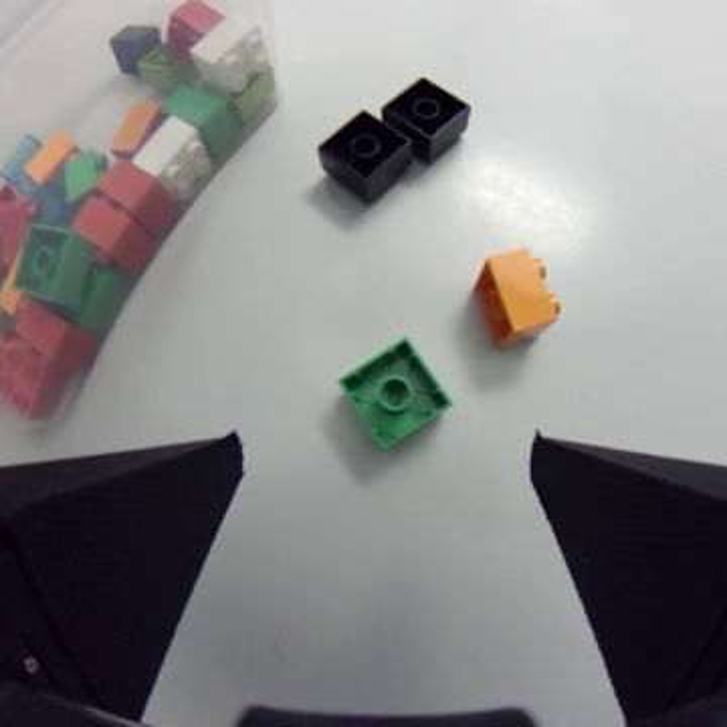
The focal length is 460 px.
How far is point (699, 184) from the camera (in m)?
0.22
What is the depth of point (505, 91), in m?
0.23
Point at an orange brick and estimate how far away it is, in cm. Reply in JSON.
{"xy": [515, 295], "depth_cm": 16.8}
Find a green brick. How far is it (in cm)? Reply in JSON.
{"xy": [394, 392], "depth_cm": 17.8}
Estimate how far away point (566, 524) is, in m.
0.09
